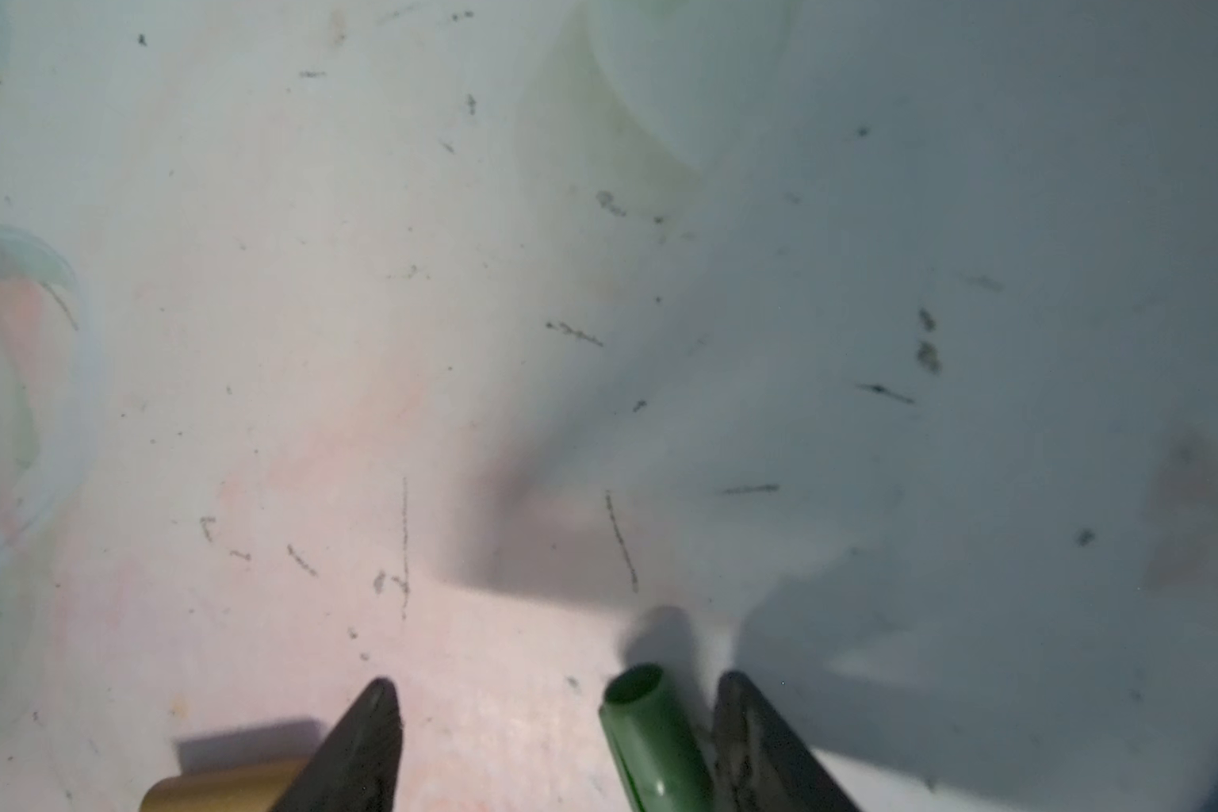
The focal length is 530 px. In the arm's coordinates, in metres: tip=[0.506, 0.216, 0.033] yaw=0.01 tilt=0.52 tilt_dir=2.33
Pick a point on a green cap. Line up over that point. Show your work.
Green cap: pixel (653, 756)
Going straight down, the gripper lands at: (569, 661)
Gap right in the image ≈ 0.018 m
Gap up in the image ≈ -0.009 m
Image right, in the arm's axes = (cos(yaw), sin(yaw)) = (cos(0.01), sin(0.01)) = (1.000, 0.010)
Image up, in the arm's axes = (-sin(yaw), cos(yaw)) = (-0.010, 1.000)
Move = gap right × image right + gap up × image up = 0.018 × (1.000, 0.010) + (-0.009) × (-0.010, 1.000) = (0.018, -0.009) m
Goal = tip + move = (0.506, 0.216) + (0.018, -0.009) = (0.524, 0.207) m
Distance to move = √(0.018² + (-0.009)²) = 0.02012 m
Lined up before the move (within 0.02 m)? 0.02012 ≥ 0.02, so no
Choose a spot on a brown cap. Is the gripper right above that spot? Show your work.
Brown cap: pixel (220, 806)
Going straight down, the gripper lands at: (569, 661)
Gap right in the image ≈ -0.089 m
Gap up in the image ≈ -0.048 m
Image right, in the arm's axes = (cos(yaw), sin(yaw)) = (cos(0.01), sin(0.01)) = (1.000, 0.010)
Image up, in the arm's axes = (-sin(yaw), cos(yaw)) = (-0.010, 1.000)
Move = gap right × image right + gap up × image up = -0.089 × (1.000, 0.010) + (-0.048) × (-0.010, 1.000) = (-0.089, -0.049) m
Goal = tip + move = (0.506, 0.216) + (-0.089, -0.049) = (0.417, 0.167) m
Distance to move = √((-0.089)² + (-0.049)²) = 0.102 m
Lined up (within 0.02 m)? 0.102 ≥ 0.02, so no
